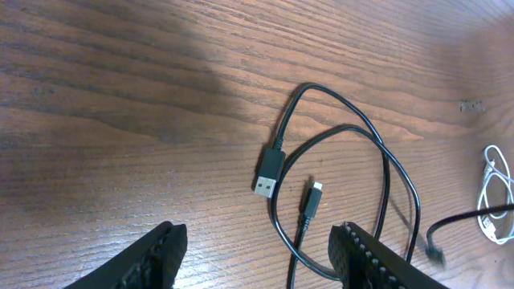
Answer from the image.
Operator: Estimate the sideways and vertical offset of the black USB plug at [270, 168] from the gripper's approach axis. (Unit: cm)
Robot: right: 0.8; down: 2.2
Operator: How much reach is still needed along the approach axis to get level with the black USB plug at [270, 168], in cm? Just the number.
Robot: 8.5
